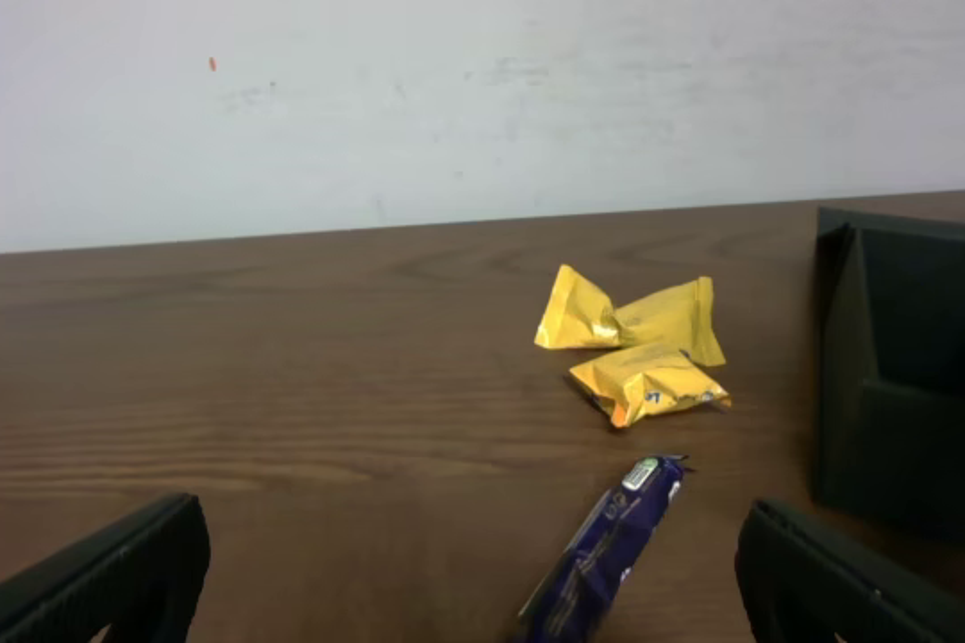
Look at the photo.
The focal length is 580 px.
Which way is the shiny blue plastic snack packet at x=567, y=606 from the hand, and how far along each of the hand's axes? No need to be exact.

4 centimeters right, 12 centimeters down and 8 centimeters forward in the hand's frame.

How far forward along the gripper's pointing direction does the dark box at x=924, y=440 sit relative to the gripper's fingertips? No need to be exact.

About 12 centimeters along the axis.

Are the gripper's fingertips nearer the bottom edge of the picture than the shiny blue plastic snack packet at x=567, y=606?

No.

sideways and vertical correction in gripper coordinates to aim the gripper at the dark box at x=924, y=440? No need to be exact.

The alignment correction needed for the dark box at x=924, y=440 in the end effector's frame is 19 centimeters right and 8 centimeters down.

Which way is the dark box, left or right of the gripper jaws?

Confirmed: right.

